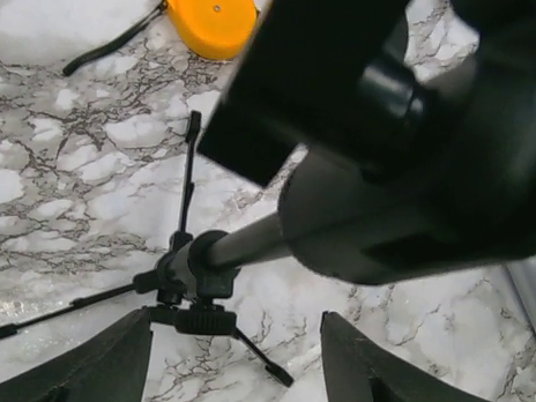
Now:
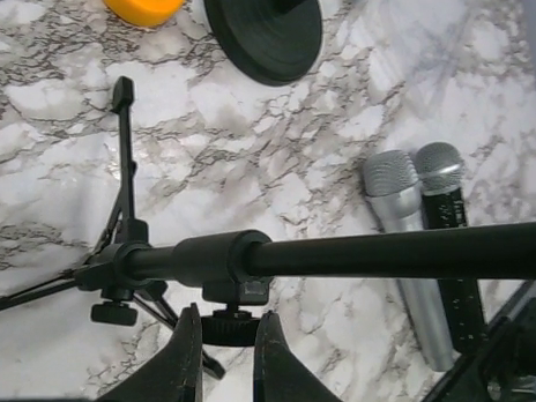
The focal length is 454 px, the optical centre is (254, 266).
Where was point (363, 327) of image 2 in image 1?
[469, 343]
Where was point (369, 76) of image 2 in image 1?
hidden
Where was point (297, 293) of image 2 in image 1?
[383, 303]
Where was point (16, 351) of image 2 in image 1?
hidden
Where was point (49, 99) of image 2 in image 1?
[138, 131]
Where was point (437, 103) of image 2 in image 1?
out of view
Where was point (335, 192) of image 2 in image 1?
hidden
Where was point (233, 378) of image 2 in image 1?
moved
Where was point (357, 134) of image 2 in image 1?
hidden
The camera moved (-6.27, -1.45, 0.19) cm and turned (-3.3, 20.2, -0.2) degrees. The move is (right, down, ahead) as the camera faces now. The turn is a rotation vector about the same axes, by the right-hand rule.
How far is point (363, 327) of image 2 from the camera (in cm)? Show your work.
Match in image 1: (469, 343)
Lens distortion: small
With the camera's turn undone = (469, 343) rotated by (3.3, -20.2, 0.2) degrees = (294, 311)
Shift in x = 294 - 363 = -69 px
Pixels from centre = 294 - 254 = 40 px
Depth = (focal length × move right - pixels from centre × move ahead) / shift = (454 × (-6.27) - 40 × 0.19) / (-69) = (-2846.58 - 7.6) / (-69) = -2854.18 / (-69) = 41.4 cm
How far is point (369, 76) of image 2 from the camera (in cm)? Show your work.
Match in image 1: hidden, so can't triangulate
Depth by eye ≈ 43.2 cm
